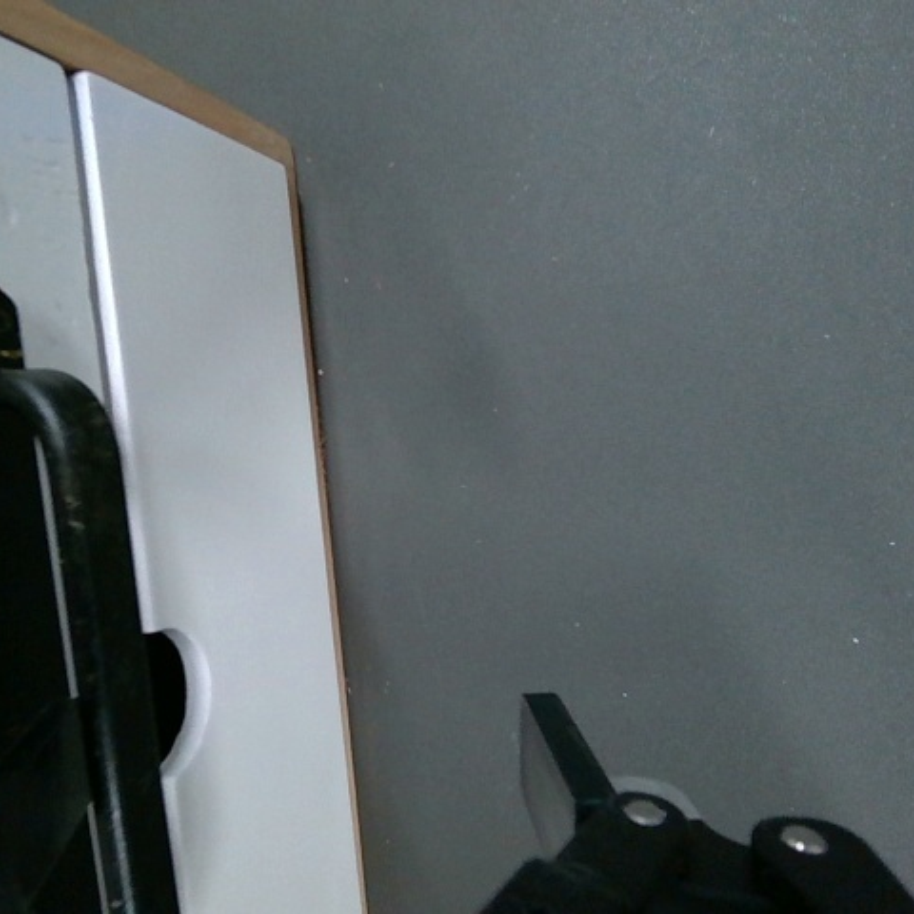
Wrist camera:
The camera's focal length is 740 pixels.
Should you shift left or right to be lined up with the black bar handle near x=92, y=572? Reply in plain English.
Answer: To bring the tool in line with the black bar handle near x=92, y=572, nudge it left.
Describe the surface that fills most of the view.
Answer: It is a plain grey surface dotted with small light specks.
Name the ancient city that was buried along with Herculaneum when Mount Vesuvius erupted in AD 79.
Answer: The city was Pompeii.
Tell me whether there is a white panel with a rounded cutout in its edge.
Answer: Yes, there is a white panel with a rounded cutout in its edge.
From this vantage point, how far off is the black bar handle near x=92, y=572? Reply in plain English.
Answer: The distance from the camera to the black bar handle near x=92, y=572 is 13.3 centimeters.
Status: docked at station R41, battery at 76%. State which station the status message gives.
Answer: The status message gives station R41.
Is the black bar handle near x=92, y=572 higher or lower than the gripper's aim point in the wrist camera, and by what distance? Reply in plain English.
Answer: Seen from the wrist camera, the black bar handle near x=92, y=572 sits off the gripper axis vertically, at 4.5 centimeters up.
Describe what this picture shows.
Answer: A white-fronted piece with brown edges and a curved black bar is on the left, with a plain expanse beside it and part of a black gripper at the bottom.
